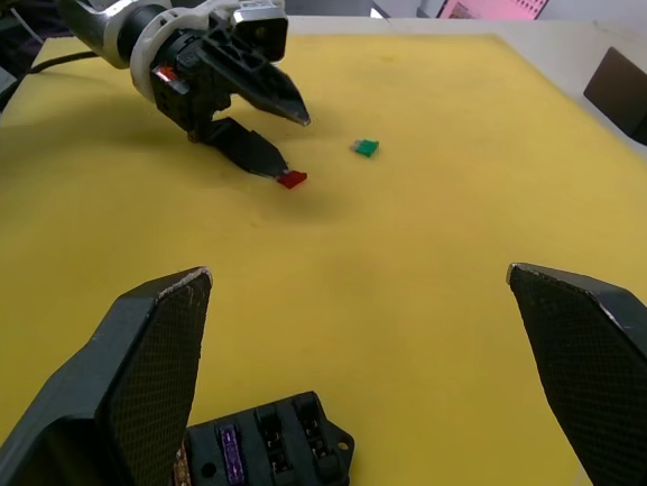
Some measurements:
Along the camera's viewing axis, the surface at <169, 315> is 3.1 in out.
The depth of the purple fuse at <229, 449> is 6.5 in.
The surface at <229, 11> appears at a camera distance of 12.2 in.
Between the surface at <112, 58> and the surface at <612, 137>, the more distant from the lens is the surface at <612, 137>.
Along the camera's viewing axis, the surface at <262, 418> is 6.9 in out.
